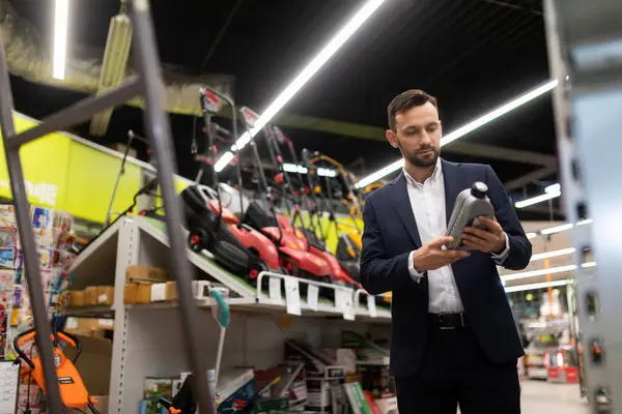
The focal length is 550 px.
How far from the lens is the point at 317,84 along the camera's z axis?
8.06 metres

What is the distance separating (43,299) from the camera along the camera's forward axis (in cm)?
113

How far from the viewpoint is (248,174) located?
1080 cm

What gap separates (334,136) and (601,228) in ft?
33.5

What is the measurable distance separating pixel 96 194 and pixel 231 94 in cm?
295

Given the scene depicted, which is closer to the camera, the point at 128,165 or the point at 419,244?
the point at 419,244

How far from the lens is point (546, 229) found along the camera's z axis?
1056 cm

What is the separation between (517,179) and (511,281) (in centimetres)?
653

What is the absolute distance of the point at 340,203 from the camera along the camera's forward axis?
6945mm

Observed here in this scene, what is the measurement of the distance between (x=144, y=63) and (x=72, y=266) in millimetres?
2853

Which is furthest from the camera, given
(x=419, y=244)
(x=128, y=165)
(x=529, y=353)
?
(x=529, y=353)

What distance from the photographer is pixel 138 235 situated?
10.3 feet

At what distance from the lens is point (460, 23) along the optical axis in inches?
255

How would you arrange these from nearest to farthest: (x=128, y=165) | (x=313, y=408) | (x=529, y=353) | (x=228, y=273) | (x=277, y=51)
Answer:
(x=228, y=273)
(x=313, y=408)
(x=128, y=165)
(x=277, y=51)
(x=529, y=353)

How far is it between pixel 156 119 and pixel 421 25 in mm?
6226

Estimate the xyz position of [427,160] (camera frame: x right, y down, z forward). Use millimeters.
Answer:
(321, -127, 1505)

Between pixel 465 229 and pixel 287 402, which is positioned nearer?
pixel 465 229

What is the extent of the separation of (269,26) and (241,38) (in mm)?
685

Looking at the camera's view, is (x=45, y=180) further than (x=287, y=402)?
Yes

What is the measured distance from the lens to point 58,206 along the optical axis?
418 centimetres

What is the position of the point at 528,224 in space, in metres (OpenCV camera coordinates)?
(4.99, 0.39, 12.57)

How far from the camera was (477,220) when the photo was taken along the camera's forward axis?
3.87 ft

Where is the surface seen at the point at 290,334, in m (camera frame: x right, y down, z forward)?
(-0.16, 1.00, 4.25)
